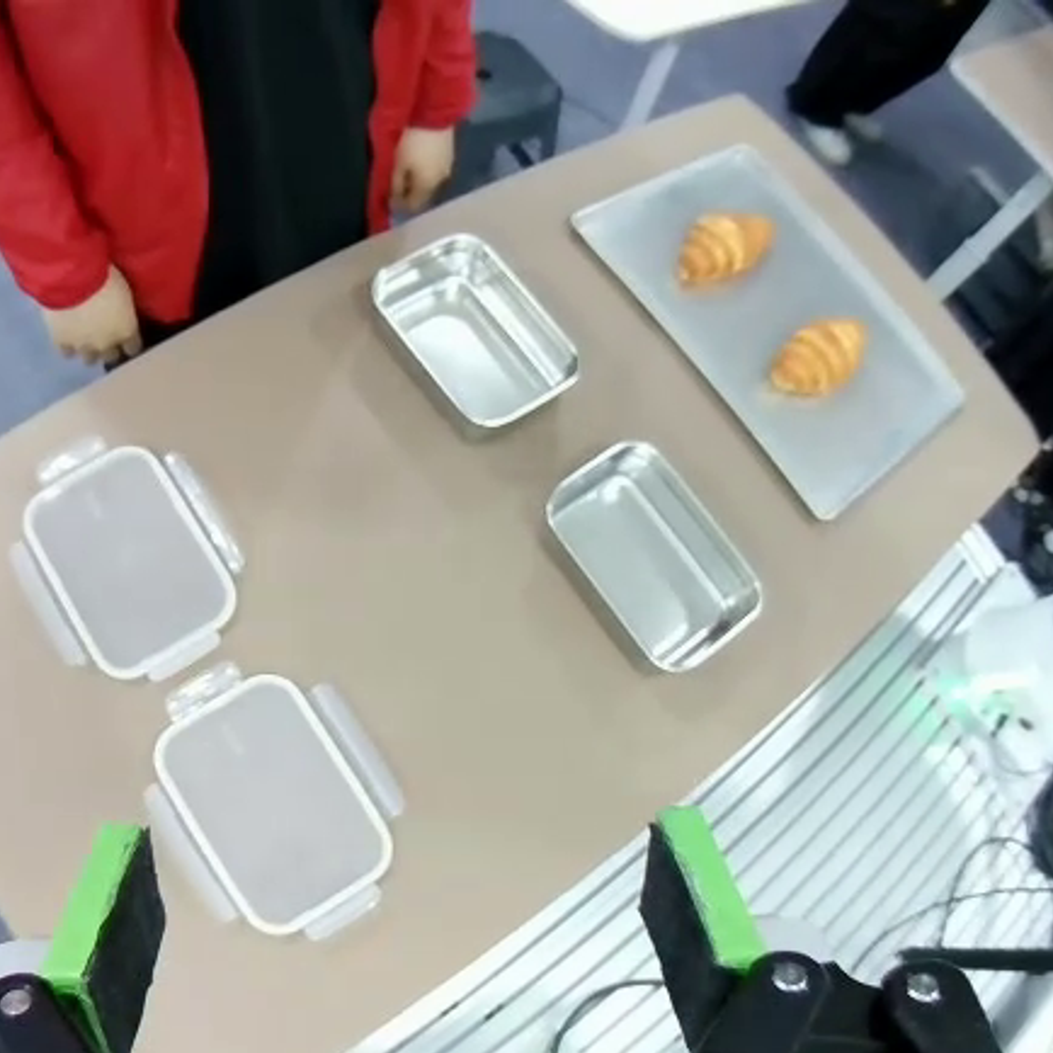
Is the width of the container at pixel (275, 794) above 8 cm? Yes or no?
Yes
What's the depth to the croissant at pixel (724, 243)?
The camera is 82.5 cm from the croissant at pixel (724, 243).
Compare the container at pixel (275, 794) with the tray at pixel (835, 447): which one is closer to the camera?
The container is nearer.
